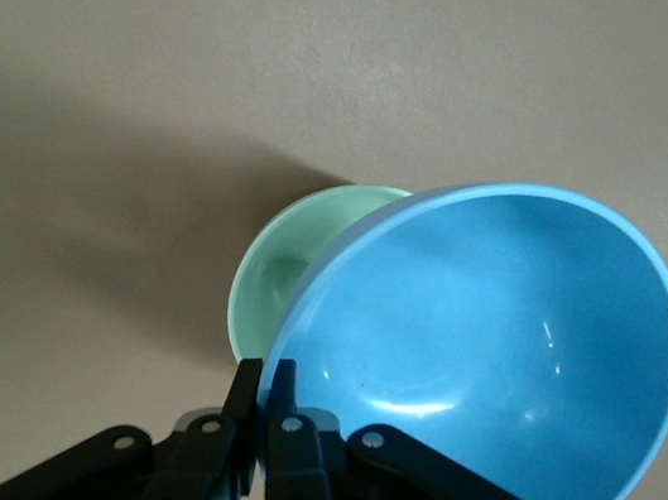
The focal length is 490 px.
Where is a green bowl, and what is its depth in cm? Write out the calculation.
Position in the image: (306, 227)
Opposite edges: (228, 333), (359, 184)
Size in the image = sqrt((359 - 228)**2 + (333 - 184)**2) = 198 px
Physical size ~ 10.0 cm
Depth = focal length * physical size / size in the image = 490 * 10.0 / 198 = 24.7 cm
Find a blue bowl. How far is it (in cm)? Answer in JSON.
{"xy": [499, 322], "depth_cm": 17.9}
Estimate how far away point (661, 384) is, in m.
0.148
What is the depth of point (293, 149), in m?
0.281
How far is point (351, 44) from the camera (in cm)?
27.2
